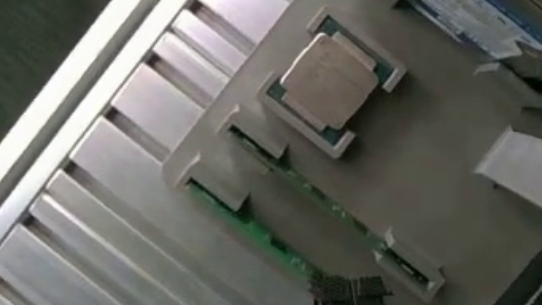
From the viewpoint of the camera, is the square processor chip to the right or left of the holder at pixel <415, 135>? left
In this photo, with respect to the holder at pixel <415, 135>, does the ram appear left or right? left
Is the square processor chip wider than 0.7 inches across? yes
